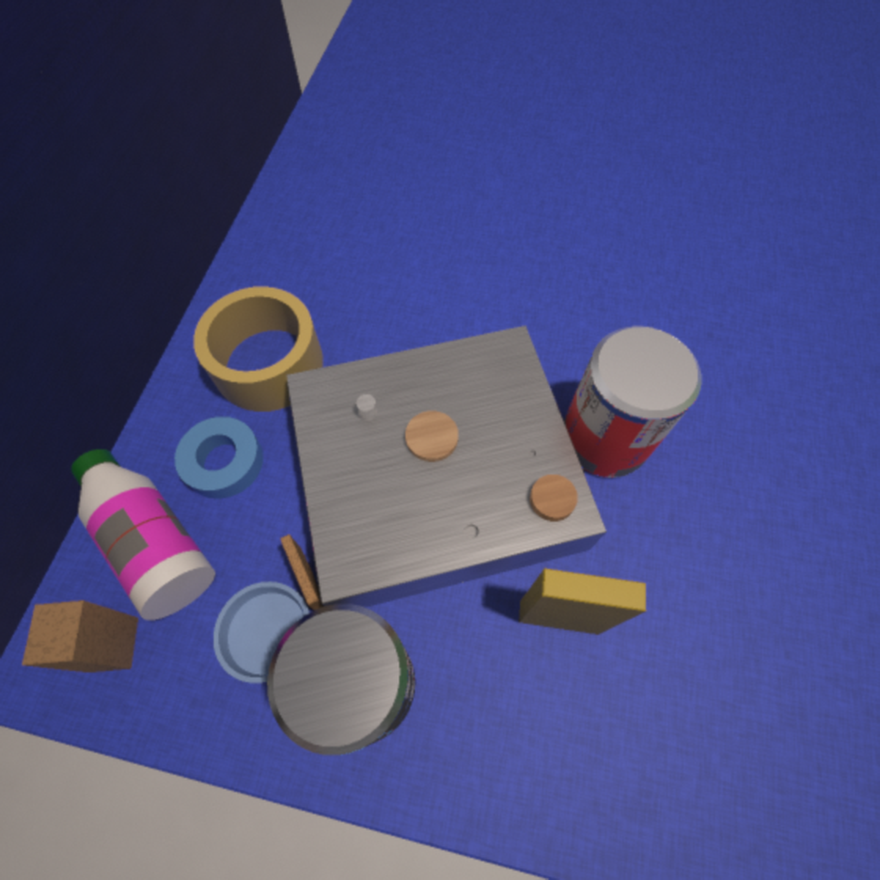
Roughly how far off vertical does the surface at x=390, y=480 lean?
about 90°
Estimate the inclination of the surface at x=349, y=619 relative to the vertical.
about 89°
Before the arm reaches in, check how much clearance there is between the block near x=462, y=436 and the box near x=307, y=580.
about 0.4cm
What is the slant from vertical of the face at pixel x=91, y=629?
about 0°
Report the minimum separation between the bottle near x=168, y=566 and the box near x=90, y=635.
about 1.0cm
